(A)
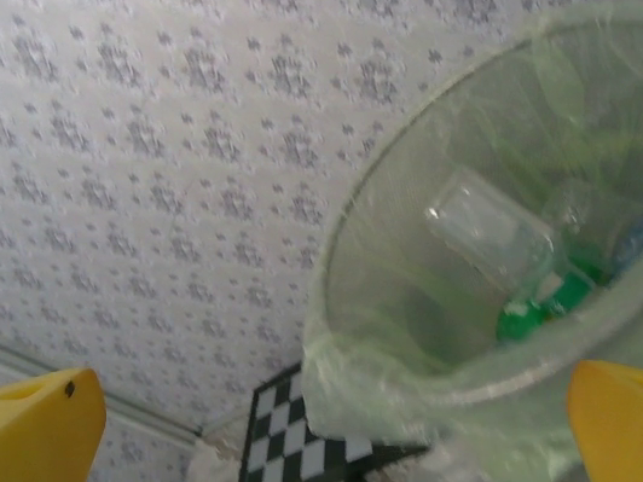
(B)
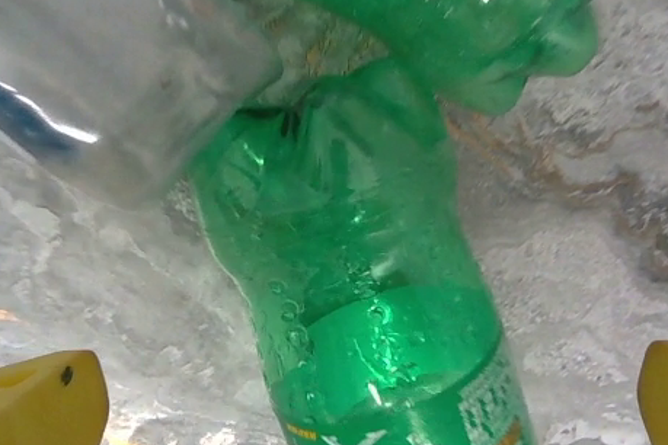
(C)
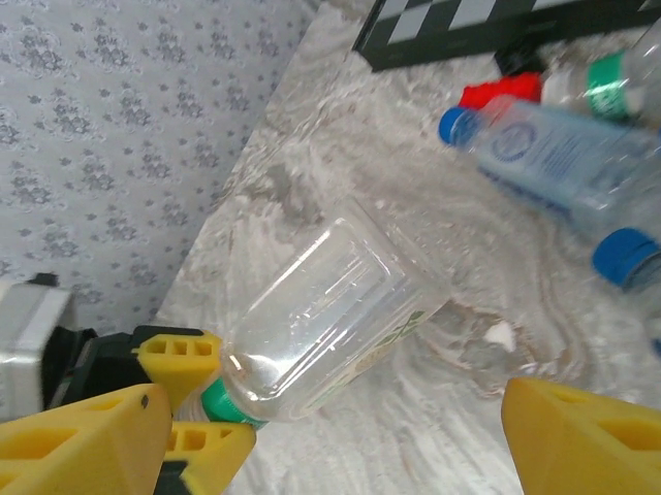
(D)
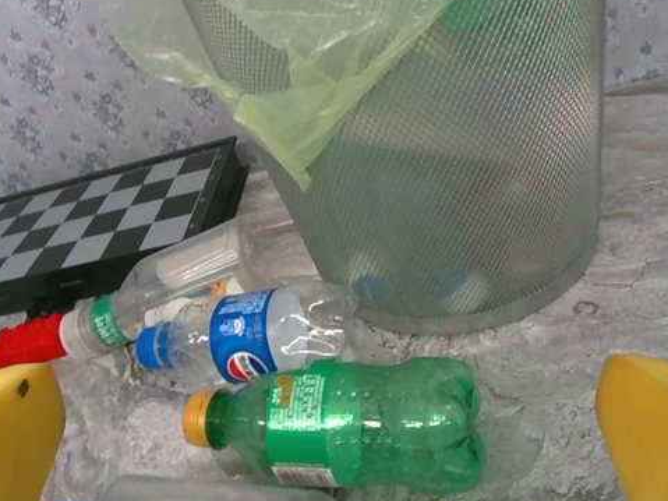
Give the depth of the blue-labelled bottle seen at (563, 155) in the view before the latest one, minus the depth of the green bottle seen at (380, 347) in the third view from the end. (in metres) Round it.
0.12 m

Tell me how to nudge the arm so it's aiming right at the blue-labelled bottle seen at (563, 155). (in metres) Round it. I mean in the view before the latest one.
0.13 m right and 0.02 m up

